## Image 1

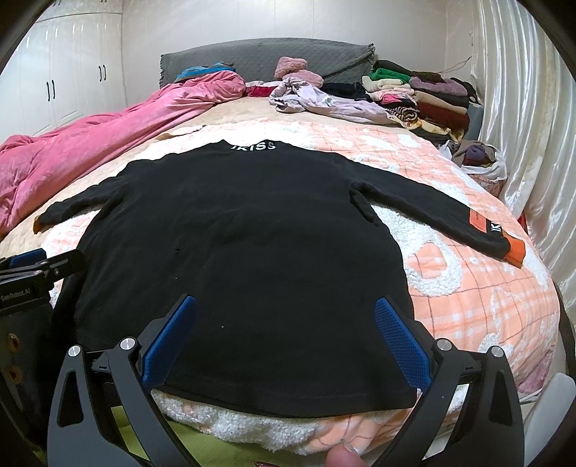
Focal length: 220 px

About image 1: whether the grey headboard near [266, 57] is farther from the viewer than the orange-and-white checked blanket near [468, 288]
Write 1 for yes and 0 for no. 1
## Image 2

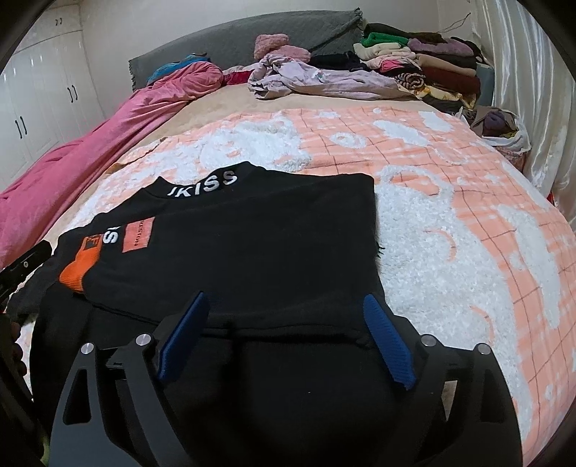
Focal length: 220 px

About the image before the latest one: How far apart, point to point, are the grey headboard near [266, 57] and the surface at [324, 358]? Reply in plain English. I get 2281 millimetres.
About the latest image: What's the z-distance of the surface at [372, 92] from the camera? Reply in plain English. It's about 560 millimetres away.
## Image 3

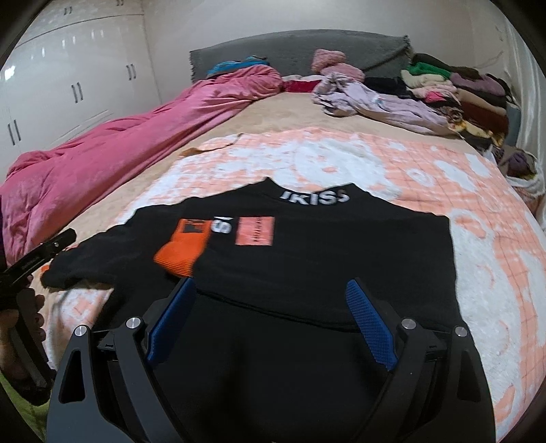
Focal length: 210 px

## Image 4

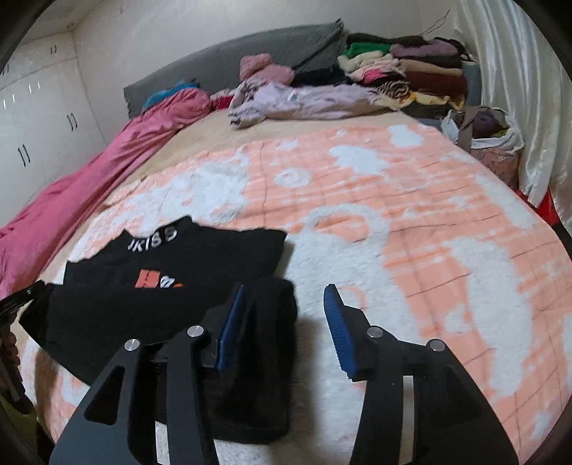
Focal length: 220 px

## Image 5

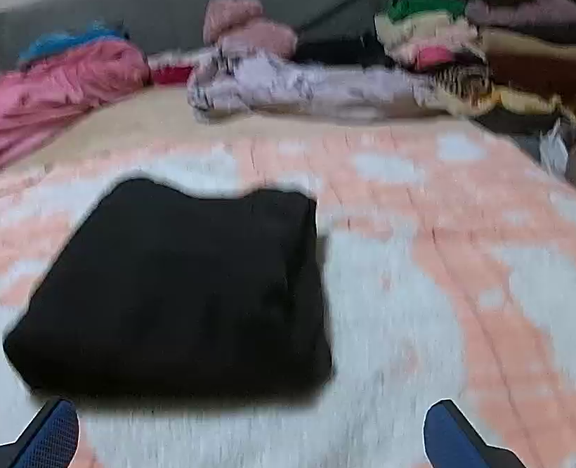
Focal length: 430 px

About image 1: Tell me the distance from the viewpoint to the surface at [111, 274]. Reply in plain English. It's roughly 192 millimetres from the lens.
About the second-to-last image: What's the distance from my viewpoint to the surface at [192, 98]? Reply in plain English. 1229 millimetres.
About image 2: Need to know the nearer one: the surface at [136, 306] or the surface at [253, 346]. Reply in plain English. The surface at [253, 346] is nearer the lens.
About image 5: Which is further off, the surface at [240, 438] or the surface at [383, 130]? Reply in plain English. The more distant is the surface at [383, 130].
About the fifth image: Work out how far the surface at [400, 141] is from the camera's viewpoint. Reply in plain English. I'd estimate 716 millimetres.
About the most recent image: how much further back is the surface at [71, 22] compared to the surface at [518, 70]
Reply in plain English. by 387 millimetres
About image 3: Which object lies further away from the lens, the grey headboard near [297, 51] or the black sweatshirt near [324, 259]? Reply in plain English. It's the grey headboard.
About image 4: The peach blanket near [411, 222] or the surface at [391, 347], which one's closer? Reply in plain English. The surface at [391, 347], I think.
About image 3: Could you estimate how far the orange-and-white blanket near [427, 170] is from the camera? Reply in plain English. Estimated at 347 millimetres.
